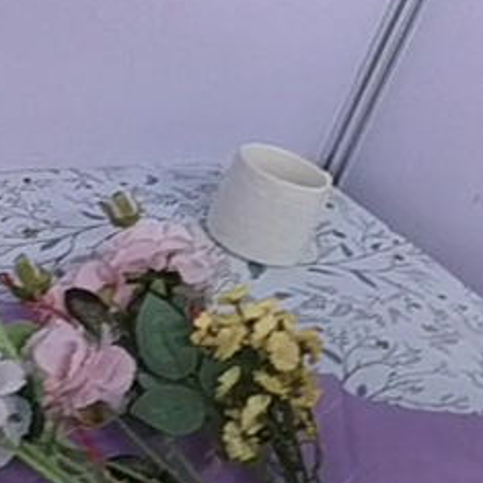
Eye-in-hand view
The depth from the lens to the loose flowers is 367 mm.
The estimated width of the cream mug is 104 mm.
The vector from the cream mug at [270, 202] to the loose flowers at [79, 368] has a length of 295 mm.
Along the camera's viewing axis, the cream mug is 616 mm out.
